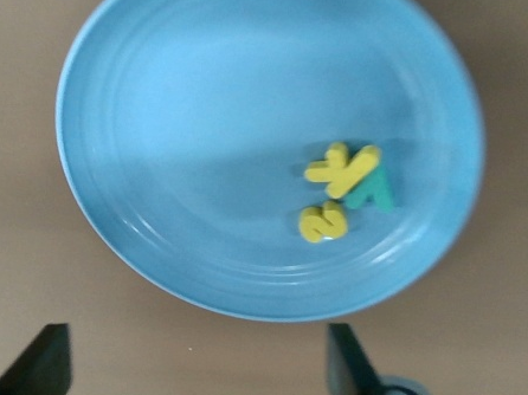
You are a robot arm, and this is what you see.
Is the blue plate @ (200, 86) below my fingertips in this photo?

no

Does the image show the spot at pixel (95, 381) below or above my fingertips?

below

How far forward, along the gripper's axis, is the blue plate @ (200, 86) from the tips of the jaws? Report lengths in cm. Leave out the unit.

6.6

